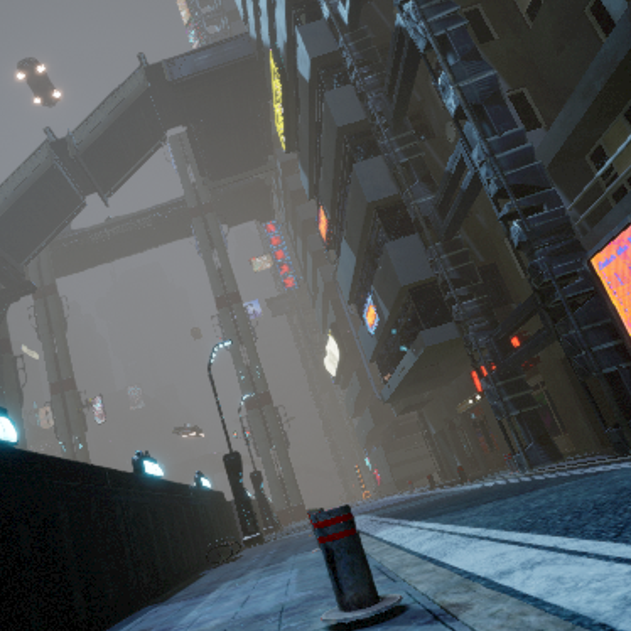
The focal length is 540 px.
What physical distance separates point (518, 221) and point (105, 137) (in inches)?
1088

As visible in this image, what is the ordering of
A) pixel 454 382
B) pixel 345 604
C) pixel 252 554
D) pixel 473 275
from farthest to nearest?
pixel 454 382 > pixel 473 275 > pixel 252 554 > pixel 345 604

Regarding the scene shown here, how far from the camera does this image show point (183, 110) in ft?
114

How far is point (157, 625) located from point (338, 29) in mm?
18774

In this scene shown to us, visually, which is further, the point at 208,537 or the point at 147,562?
the point at 208,537

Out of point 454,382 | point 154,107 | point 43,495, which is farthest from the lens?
point 154,107

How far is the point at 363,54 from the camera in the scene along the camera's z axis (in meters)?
18.5

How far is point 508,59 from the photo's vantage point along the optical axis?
16023 mm

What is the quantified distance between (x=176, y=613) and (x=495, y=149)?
10560mm

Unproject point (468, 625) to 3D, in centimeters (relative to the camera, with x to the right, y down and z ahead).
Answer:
(63, 131, 229)

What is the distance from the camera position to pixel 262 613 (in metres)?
3.92

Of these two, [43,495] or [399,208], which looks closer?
[43,495]

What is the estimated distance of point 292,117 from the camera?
88.2ft

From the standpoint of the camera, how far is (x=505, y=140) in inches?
475

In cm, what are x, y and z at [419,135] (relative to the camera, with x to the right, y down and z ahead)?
(325, -590, 1942)

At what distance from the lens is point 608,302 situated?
10263 millimetres

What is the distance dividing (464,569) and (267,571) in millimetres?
4155

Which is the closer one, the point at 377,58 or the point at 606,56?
the point at 606,56

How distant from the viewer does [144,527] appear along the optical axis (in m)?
7.86

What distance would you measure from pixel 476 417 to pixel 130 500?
726 inches

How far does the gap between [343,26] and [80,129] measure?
62.8 feet

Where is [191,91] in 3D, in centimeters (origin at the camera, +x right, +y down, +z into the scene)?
(-767, -1330, 3284)

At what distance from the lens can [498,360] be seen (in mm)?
14591
